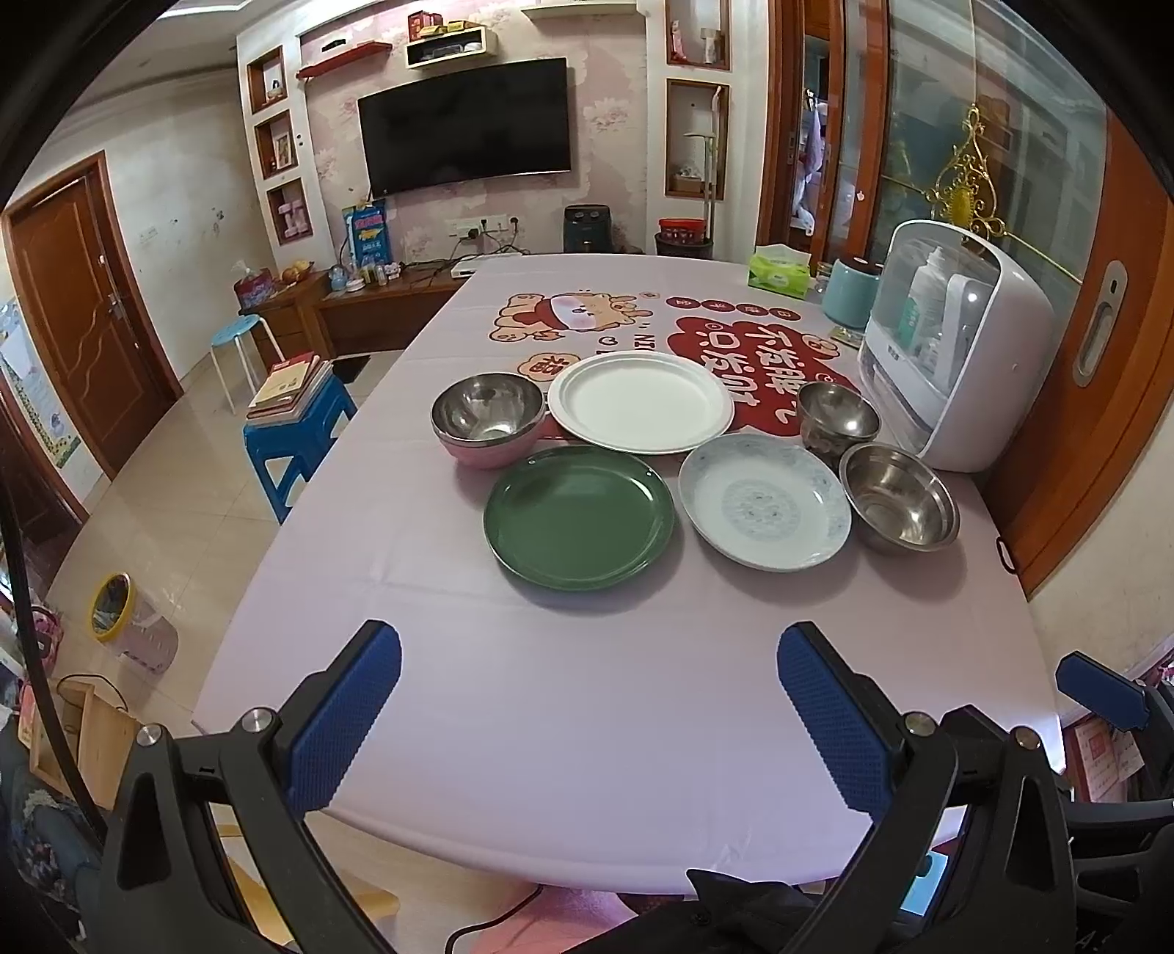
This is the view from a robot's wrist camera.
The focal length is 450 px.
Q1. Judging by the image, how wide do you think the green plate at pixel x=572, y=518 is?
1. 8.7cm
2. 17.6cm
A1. 2

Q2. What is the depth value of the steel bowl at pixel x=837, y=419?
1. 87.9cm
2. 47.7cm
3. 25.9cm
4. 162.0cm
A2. 2

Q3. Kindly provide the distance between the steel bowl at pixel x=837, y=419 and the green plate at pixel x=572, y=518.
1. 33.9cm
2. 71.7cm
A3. 1

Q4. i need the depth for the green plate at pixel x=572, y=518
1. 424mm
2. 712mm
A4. 1

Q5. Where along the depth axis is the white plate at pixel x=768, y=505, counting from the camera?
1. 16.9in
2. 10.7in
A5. 1

